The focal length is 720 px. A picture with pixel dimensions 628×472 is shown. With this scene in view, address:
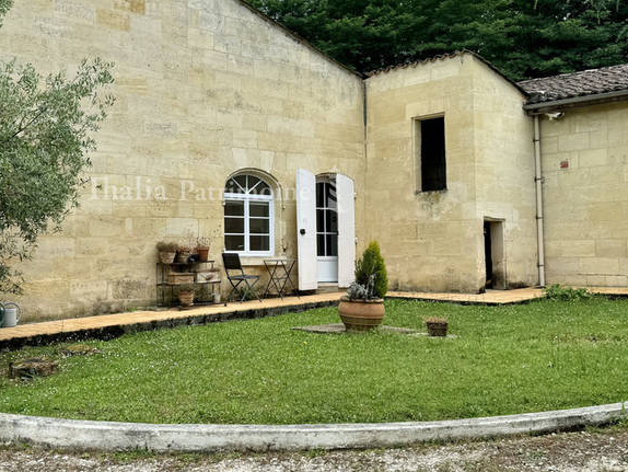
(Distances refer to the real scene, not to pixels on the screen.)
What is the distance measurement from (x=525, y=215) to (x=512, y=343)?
22.4 ft

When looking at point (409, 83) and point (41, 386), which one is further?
point (409, 83)

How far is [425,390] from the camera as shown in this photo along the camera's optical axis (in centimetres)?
583

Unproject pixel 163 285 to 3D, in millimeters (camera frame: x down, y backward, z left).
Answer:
(778, -11235, 2376)

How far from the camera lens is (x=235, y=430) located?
15.4ft

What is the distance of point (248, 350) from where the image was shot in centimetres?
792

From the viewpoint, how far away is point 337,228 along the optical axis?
14132 mm

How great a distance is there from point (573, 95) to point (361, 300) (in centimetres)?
739

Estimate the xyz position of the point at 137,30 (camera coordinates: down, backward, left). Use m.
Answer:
(-3.25, -10.97, 2.78)

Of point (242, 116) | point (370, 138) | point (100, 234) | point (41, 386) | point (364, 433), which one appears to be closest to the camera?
point (364, 433)

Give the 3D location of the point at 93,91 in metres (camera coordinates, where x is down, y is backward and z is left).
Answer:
(-2.14, -10.27, 3.26)

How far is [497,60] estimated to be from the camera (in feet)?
76.2

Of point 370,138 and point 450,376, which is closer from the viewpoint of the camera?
point 450,376

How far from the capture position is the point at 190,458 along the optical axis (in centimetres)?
455

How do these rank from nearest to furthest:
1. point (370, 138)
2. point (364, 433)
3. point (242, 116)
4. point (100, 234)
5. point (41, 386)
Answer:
point (364, 433)
point (41, 386)
point (100, 234)
point (242, 116)
point (370, 138)

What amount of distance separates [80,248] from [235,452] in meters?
6.29

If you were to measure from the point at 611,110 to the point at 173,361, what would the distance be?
10.3 metres

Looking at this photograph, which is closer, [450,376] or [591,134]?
[450,376]

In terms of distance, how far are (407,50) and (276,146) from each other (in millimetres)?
12015

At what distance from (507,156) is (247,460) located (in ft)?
36.3

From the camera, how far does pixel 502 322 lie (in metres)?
10.5

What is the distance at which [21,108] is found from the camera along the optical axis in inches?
267

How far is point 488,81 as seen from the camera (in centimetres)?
1412
